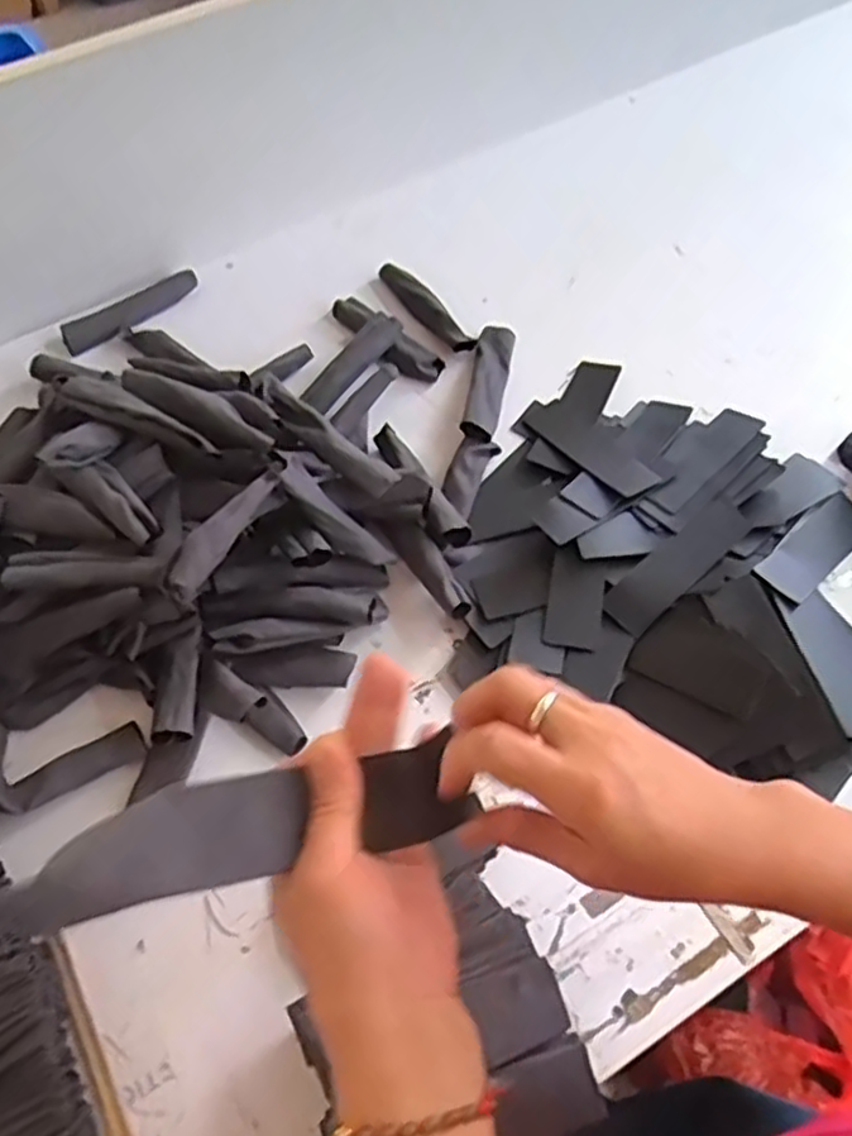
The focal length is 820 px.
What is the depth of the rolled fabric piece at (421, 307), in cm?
87.9
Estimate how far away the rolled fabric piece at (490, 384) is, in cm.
83.3
